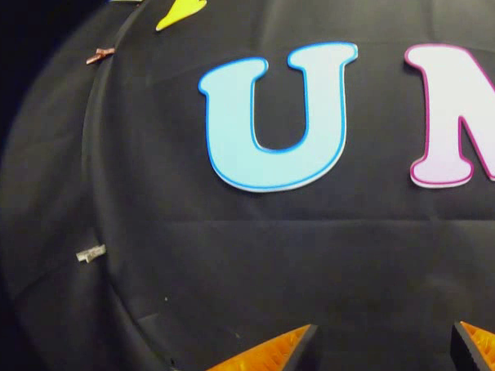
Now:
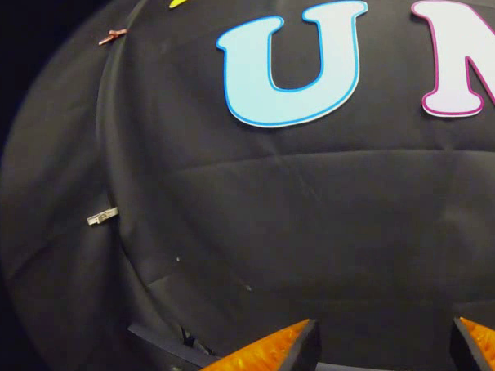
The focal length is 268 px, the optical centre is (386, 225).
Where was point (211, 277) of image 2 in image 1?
[201, 323]
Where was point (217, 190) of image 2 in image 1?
[204, 246]
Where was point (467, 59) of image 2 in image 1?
[460, 119]
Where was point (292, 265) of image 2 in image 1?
[279, 321]
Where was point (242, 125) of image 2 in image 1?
[226, 186]
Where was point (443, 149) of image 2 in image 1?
[431, 220]
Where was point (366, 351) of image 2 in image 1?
out of view
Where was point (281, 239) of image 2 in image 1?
[268, 297]
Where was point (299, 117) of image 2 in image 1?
[284, 182]
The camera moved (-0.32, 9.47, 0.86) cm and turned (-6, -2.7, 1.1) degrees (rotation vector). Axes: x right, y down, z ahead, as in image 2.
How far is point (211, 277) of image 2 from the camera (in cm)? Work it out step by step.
In image 1: (201, 323)
Lens distortion: too large to triangulate
Depth ≈ 59.8 cm
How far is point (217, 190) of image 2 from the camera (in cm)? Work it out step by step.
In image 1: (204, 246)
Lens distortion: too large to triangulate
Depth ≈ 49.5 cm
